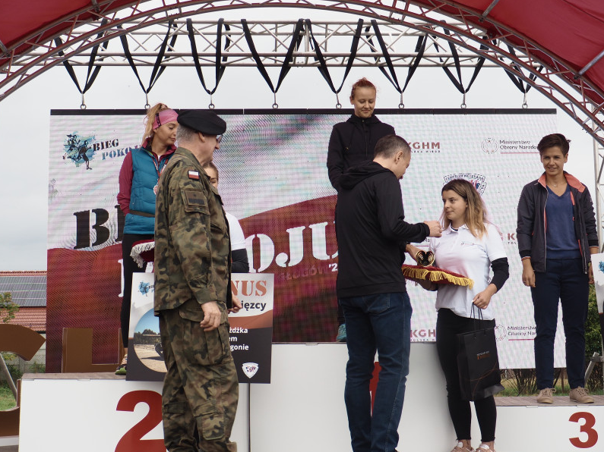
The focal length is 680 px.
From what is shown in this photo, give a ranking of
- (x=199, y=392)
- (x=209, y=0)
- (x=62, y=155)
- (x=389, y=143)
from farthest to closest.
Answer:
(x=62, y=155) → (x=209, y=0) → (x=389, y=143) → (x=199, y=392)

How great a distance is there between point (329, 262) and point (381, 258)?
4594mm

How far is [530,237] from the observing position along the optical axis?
4.14 m

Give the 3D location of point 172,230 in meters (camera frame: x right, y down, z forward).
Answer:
(-0.51, 0.02, 2.63)

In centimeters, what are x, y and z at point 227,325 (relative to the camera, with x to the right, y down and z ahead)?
(-30, 40, 270)

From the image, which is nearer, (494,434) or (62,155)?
(494,434)

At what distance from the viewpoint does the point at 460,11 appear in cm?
546

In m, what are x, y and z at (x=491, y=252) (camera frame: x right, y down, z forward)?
(0.96, 0.13, 3.43)

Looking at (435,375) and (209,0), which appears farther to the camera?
(209,0)

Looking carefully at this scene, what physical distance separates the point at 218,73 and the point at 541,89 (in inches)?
144

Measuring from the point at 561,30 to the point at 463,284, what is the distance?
2.86m

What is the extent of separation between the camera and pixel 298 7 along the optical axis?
5.24 metres

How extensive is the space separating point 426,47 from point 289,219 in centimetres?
261

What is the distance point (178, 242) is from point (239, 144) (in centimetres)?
532

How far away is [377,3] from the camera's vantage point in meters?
5.34

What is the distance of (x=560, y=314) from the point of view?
8.62 meters

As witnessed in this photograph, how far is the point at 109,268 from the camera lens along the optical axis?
7621mm

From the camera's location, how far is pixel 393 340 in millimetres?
3056

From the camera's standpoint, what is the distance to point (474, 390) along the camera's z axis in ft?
10.5

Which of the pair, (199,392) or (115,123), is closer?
(199,392)

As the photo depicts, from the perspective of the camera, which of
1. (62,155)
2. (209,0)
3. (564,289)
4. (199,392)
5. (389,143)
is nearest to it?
(199,392)

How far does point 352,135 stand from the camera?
4.19m

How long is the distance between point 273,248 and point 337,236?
445 cm
